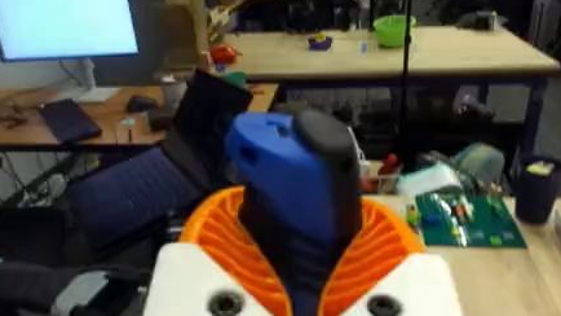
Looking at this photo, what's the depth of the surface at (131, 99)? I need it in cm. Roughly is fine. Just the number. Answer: 182
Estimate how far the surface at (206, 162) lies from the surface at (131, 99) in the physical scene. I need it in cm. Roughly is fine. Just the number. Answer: 87
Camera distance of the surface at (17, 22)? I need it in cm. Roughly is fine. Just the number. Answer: 185
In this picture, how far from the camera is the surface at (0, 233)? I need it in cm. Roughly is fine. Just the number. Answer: 177
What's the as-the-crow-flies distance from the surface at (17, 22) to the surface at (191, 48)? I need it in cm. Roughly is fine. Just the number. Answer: 70
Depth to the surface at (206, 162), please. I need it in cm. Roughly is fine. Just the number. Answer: 108
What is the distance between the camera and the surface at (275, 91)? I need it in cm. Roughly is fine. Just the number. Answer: 196
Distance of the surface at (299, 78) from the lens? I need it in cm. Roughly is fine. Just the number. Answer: 213
